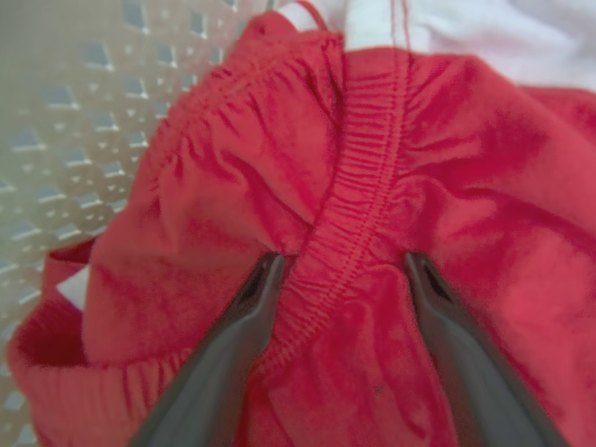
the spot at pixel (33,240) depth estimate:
10.7 cm
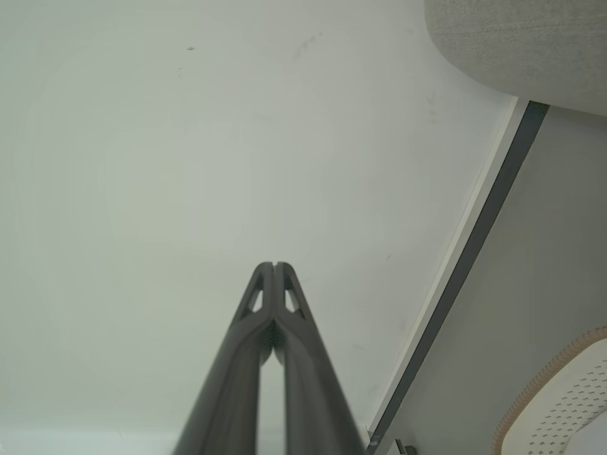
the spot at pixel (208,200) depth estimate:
55.4 cm
